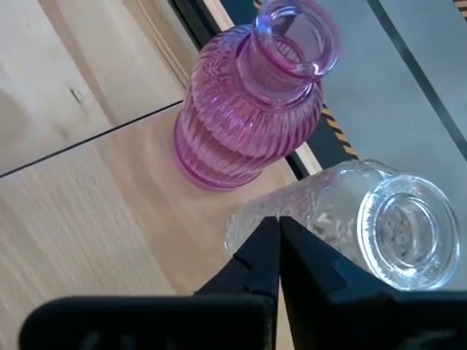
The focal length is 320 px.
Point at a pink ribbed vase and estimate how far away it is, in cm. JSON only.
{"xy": [245, 107], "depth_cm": 12.1}
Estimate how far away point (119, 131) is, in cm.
20.0
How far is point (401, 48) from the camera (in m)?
1.533
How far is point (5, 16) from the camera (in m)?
0.237
